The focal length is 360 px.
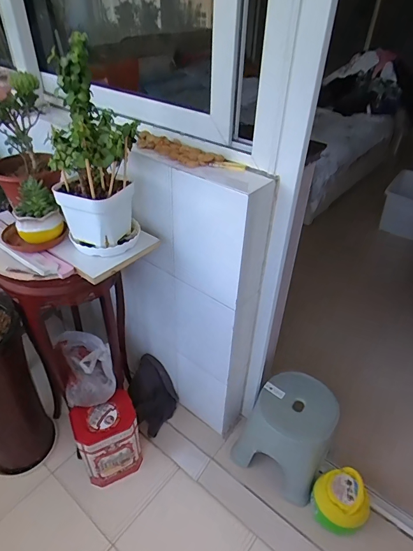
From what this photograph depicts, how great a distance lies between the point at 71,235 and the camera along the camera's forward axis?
81.5cm

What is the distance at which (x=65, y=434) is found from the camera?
4.186 feet

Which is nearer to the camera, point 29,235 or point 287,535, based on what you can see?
point 29,235

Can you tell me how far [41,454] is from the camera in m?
1.185

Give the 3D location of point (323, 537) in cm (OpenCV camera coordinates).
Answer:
(33.1, 74.2, 102.7)

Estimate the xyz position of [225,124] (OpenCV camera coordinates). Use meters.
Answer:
(0.042, -0.333, 0.803)

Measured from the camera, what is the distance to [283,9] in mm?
562

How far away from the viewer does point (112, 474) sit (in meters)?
1.124

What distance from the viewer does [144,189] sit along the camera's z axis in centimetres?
87.6

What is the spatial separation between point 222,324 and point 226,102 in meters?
0.534

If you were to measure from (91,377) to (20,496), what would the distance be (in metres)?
0.455

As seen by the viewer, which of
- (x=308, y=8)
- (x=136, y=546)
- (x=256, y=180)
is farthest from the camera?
(x=136, y=546)

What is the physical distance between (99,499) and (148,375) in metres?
0.387

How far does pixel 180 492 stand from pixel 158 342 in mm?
470

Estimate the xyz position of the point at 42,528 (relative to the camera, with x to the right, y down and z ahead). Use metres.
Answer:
(-0.471, 0.728, 1.043)

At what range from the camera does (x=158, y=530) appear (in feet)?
3.473

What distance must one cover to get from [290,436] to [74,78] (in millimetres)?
1026

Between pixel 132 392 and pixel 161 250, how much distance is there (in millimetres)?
569

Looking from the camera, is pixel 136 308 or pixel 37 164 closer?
pixel 37 164

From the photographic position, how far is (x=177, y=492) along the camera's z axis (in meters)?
1.141

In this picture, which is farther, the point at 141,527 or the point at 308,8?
the point at 141,527

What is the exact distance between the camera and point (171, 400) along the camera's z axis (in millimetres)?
1284

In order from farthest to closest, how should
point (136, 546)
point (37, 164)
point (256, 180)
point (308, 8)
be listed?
1. point (136, 546)
2. point (37, 164)
3. point (256, 180)
4. point (308, 8)
